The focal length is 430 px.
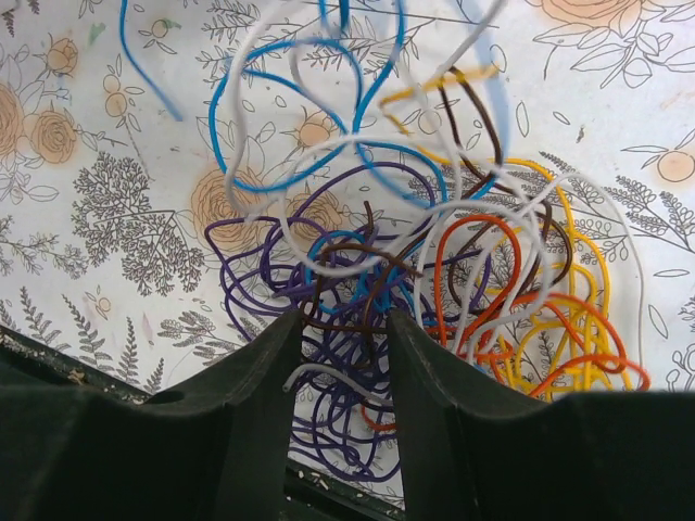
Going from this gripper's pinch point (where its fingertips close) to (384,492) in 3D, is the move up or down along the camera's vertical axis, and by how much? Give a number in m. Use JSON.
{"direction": "down", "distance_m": 0.087}

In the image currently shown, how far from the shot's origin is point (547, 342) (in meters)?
0.17

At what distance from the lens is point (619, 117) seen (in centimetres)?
15.2

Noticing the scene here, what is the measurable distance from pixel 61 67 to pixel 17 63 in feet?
0.09

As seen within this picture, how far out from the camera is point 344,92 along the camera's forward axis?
176mm

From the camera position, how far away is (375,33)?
0.17 meters

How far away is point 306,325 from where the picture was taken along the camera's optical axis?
191 millimetres

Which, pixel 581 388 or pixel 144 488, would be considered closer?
pixel 144 488

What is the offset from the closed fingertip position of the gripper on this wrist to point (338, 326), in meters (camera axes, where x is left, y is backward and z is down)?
(0.003, -0.035, 0.007)

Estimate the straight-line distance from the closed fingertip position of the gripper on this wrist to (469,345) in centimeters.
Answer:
5.8

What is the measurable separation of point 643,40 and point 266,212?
0.16 meters

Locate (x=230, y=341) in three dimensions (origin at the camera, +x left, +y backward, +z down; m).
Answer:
(0.057, -0.207, 0.037)

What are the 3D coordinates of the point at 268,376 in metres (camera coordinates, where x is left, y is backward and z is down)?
(0.017, -0.089, 0.023)

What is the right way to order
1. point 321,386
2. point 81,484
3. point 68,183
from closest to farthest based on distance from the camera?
point 81,484 → point 321,386 → point 68,183

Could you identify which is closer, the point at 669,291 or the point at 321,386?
the point at 669,291

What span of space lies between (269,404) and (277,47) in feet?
0.50

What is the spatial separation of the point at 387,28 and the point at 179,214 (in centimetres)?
12.4

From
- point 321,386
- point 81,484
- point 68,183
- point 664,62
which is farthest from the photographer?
point 68,183

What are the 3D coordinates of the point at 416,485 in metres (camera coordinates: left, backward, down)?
(-0.015, -0.090, 0.047)

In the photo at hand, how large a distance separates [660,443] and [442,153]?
0.15 m

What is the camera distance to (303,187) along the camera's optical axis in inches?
7.35

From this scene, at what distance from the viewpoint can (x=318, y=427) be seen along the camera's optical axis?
0.663ft

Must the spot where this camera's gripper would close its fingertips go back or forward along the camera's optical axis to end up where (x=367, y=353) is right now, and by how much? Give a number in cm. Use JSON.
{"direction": "forward", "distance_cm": 3.7}

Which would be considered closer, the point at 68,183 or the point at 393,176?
the point at 393,176

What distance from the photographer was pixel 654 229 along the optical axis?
15.4 cm

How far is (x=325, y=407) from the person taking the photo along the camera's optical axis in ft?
0.65
